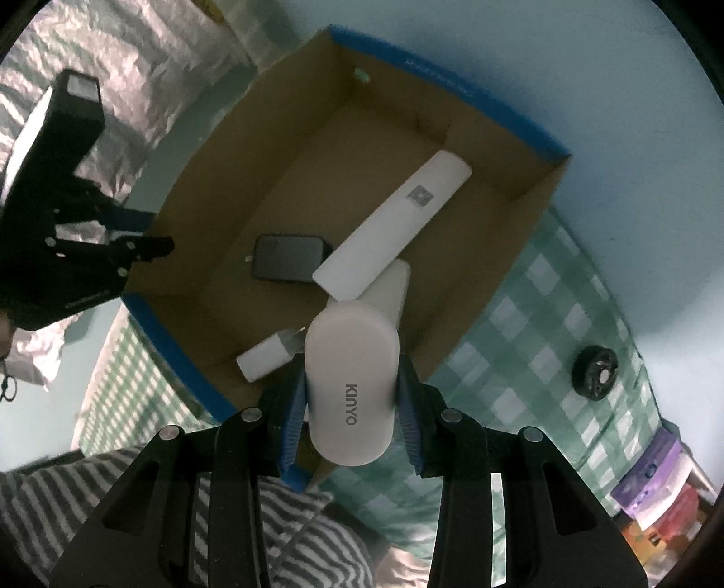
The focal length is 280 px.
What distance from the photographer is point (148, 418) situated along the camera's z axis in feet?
2.290

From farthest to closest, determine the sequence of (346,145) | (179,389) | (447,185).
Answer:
(179,389) > (346,145) > (447,185)

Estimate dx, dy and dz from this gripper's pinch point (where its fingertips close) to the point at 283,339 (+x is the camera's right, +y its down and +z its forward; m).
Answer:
(-0.060, 0.003, 0.101)

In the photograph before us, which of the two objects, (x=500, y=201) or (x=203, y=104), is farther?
(x=203, y=104)

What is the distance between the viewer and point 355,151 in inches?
10.47

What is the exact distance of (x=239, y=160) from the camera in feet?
0.714

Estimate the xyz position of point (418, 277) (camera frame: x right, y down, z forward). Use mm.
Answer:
(62, -15, 255)

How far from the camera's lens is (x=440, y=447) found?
67 millimetres

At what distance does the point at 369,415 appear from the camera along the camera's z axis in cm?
10.3

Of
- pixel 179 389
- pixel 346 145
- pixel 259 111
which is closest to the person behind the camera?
pixel 259 111

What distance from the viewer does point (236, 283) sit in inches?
11.17

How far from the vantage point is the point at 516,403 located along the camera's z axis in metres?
0.239

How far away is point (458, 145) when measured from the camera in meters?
0.226

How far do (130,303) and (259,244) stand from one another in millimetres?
132

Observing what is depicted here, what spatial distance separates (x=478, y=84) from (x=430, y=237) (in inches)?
6.38

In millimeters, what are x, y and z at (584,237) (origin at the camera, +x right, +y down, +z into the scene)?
(247, -59, 216)

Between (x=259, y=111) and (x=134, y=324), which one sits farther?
(x=134, y=324)

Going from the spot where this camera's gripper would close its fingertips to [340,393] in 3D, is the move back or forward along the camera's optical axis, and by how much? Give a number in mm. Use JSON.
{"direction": "back", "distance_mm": 28}

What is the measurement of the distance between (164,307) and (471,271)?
0.931ft

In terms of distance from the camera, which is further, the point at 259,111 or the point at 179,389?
the point at 179,389

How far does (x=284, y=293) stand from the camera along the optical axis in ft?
0.899

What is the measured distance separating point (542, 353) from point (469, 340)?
0.087m

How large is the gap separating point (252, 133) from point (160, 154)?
0.336m

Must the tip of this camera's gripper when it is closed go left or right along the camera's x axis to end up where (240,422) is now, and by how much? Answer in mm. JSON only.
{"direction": "left", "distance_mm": 34}

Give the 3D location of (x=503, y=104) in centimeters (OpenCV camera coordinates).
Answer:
(10.6, -13.1, 14.0)

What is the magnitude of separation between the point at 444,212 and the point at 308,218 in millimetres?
135

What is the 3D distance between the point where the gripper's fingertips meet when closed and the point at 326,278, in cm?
10.4
